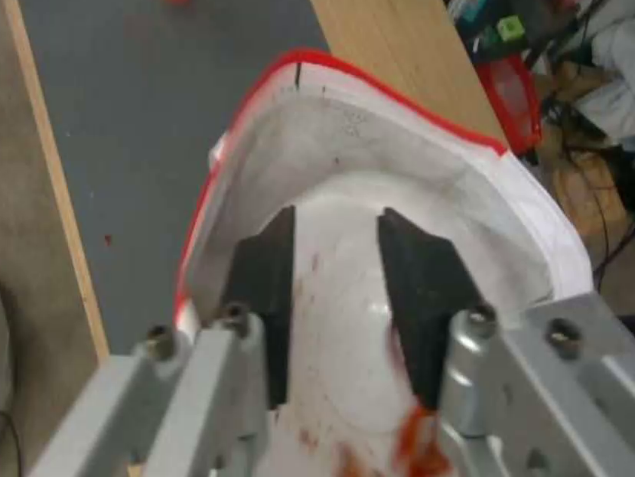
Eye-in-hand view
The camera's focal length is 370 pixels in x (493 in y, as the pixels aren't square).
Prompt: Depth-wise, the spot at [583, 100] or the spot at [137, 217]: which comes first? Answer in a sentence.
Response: Depth-wise, of the spot at [583, 100] and the spot at [137, 217], the nearer is the spot at [137, 217].

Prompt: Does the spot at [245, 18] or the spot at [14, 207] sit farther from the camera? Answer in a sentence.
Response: Out of the spot at [245, 18] and the spot at [14, 207], the one further from the camera is the spot at [14, 207].

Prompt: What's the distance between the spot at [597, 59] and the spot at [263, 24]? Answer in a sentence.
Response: The Euclidean distance from the spot at [597, 59] to the spot at [263, 24] measures 167.3 centimeters.

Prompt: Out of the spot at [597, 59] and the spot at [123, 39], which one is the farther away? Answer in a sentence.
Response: Of the two, the spot at [597, 59] and the spot at [123, 39], the farther is the spot at [597, 59].

